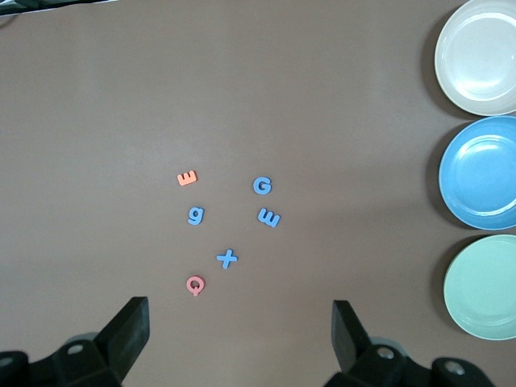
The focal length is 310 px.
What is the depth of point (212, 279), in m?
0.600
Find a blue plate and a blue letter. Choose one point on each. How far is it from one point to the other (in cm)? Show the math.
Blue plate: pixel (477, 171), depth ≈ 55.5 cm
Blue letter: pixel (196, 213), depth ≈ 58.6 cm
Difference across the image ≈ 51.5 cm
Depth difference = 58.6 − 55.5 = 3.1 cm
Straight-line distance = √(difference across the image² + depth difference²) = √(51.5² + 3.1²) = 51.6 cm
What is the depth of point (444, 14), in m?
0.534
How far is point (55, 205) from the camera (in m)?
0.592
